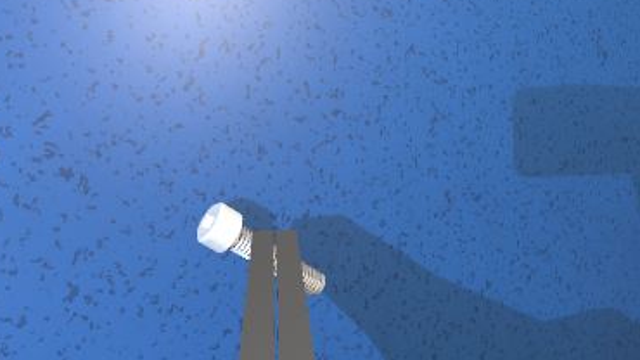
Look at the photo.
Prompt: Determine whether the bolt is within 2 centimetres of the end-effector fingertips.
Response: Yes.

